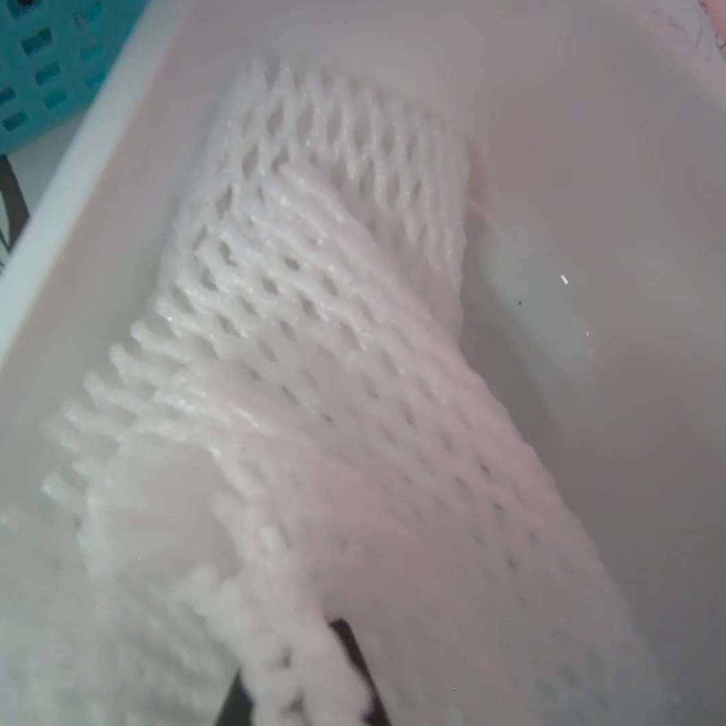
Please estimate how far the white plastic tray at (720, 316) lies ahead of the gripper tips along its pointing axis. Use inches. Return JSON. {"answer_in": 2.1}
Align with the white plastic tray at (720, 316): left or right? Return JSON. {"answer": "right"}
